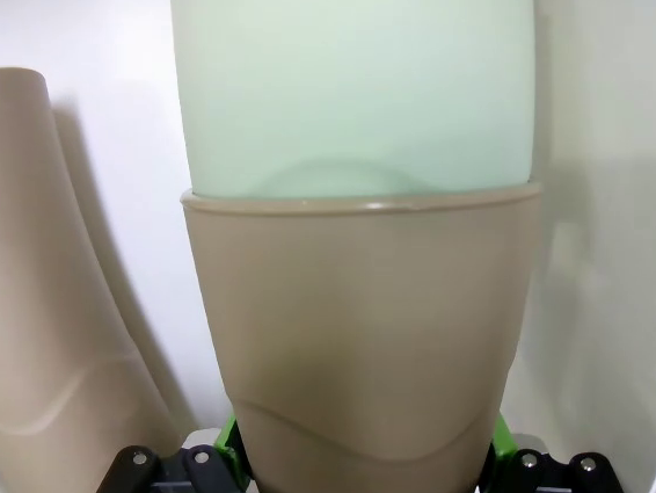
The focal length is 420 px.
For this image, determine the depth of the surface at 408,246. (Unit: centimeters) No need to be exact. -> 6 cm.
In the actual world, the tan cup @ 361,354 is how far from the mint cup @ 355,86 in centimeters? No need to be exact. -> 4 cm.
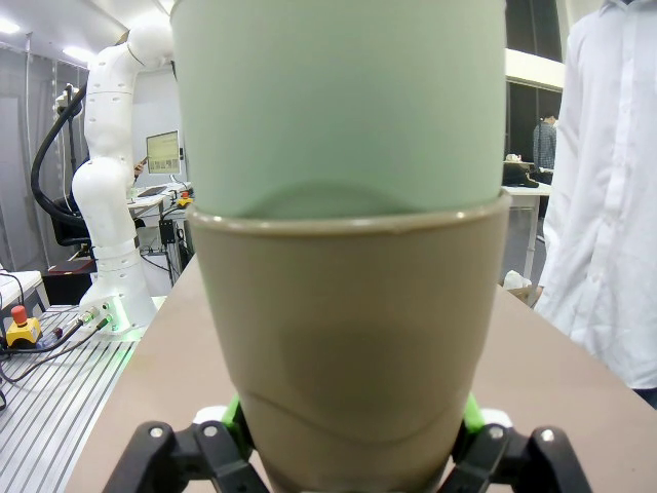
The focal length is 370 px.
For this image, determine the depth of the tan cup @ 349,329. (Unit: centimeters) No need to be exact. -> 6 cm.
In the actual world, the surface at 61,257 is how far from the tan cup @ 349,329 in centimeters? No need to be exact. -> 521 cm.
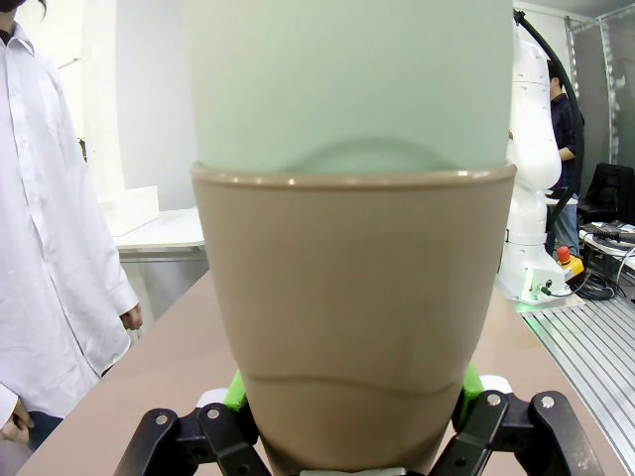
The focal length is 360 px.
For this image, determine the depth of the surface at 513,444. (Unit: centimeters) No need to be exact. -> 8 cm.
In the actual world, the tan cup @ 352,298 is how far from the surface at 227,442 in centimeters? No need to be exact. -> 6 cm.
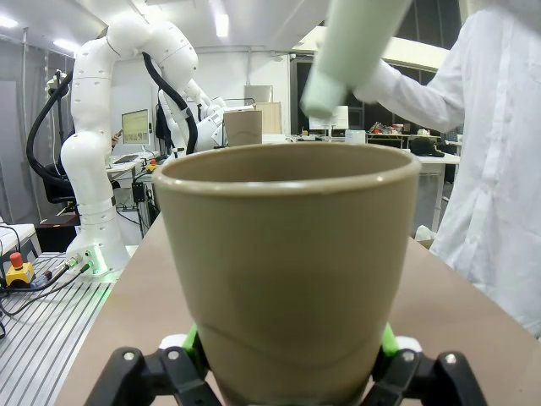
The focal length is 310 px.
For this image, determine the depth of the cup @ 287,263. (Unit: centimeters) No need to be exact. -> 6 cm.
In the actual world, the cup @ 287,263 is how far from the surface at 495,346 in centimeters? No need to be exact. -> 39 cm.
